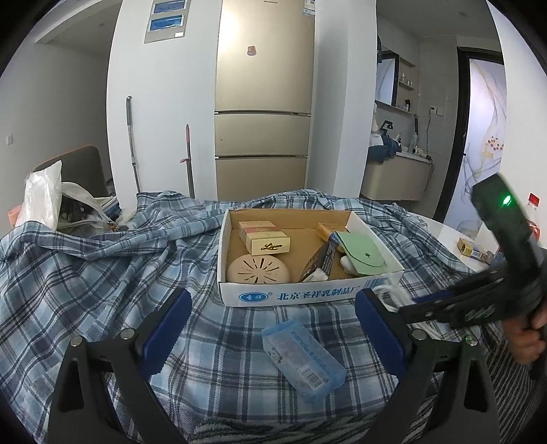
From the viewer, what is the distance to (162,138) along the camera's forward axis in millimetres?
1334

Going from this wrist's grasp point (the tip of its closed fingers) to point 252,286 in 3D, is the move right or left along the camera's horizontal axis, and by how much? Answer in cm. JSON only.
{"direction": "left", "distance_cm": 2.2}

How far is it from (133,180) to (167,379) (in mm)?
1758

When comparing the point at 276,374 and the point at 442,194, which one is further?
the point at 442,194

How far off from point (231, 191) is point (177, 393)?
1.13m

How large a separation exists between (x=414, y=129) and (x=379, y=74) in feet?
2.32

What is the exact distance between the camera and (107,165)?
2430 mm

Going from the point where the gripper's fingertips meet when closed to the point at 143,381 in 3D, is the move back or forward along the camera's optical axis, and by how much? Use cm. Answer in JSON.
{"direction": "back", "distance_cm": 8.9}

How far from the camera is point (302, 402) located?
0.14 m

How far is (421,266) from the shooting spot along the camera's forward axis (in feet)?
0.99

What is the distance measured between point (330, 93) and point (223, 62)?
821 millimetres

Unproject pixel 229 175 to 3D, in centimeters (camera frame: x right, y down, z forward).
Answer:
(-24.7, -30.8, 112.9)

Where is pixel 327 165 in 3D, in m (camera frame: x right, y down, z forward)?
(0.395, -0.481, 1.475)

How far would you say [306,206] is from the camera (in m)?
0.47

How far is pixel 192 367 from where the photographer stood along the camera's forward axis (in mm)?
156

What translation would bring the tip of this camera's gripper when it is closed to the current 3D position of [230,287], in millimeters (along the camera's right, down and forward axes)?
(-45, 24, 80)

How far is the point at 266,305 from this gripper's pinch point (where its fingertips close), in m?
0.12

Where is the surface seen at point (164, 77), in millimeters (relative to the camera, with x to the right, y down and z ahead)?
(-809, -1139, 1086)

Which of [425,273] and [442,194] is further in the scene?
[442,194]

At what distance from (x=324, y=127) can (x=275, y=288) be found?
4.953ft

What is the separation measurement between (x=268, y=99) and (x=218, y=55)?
14.70 inches

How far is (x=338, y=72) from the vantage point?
1082 mm

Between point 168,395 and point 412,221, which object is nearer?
point 168,395

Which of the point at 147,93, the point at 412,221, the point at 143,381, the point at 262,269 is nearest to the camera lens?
the point at 143,381

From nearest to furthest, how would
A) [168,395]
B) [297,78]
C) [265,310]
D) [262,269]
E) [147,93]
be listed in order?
1. [168,395]
2. [265,310]
3. [262,269]
4. [297,78]
5. [147,93]

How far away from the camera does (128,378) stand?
41mm

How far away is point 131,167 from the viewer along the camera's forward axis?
4.479 feet
